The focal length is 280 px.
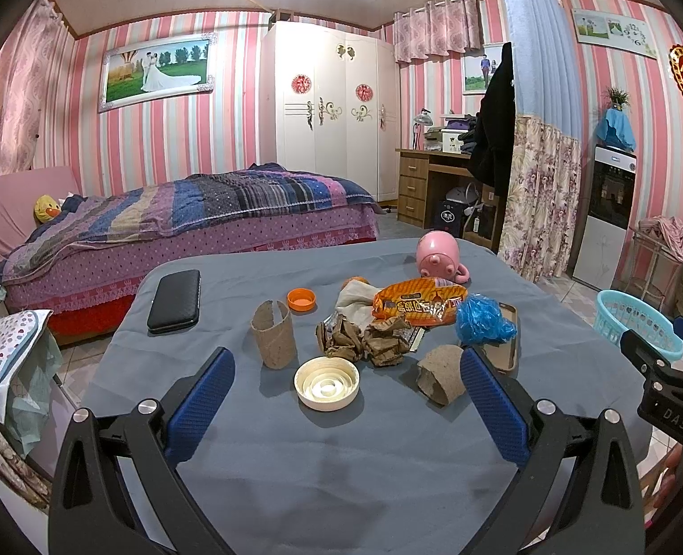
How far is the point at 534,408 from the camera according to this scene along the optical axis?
61 millimetres

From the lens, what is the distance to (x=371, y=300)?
354 millimetres

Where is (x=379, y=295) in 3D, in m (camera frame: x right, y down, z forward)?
(0.046, 0.021, 0.332)

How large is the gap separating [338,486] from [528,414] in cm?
16.8

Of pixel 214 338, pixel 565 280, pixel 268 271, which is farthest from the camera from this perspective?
pixel 565 280

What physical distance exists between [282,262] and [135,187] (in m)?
2.884

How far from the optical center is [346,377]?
0.260m

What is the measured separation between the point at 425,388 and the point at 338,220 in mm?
1201

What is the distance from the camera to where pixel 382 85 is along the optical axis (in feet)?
8.721

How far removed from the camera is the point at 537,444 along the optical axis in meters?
0.048

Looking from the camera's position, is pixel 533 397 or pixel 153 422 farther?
pixel 533 397

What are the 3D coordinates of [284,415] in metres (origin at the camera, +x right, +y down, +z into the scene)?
(-0.052, 0.126, 0.228)

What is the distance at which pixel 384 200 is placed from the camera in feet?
10.708

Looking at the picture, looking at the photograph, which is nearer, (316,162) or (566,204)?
(566,204)

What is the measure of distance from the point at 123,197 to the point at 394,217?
8.854 ft

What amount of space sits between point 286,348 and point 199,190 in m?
1.447

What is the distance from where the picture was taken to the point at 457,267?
43.8cm

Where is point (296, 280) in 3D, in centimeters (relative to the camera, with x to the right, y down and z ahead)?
(-7.3, 0.5, 44.3)

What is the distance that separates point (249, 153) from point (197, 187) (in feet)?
5.128

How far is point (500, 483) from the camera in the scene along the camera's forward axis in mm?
147

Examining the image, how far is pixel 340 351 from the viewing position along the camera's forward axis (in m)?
0.276

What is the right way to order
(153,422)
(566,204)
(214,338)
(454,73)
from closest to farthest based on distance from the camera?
(153,422) → (214,338) → (566,204) → (454,73)

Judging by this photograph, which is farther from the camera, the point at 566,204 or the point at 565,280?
the point at 565,280
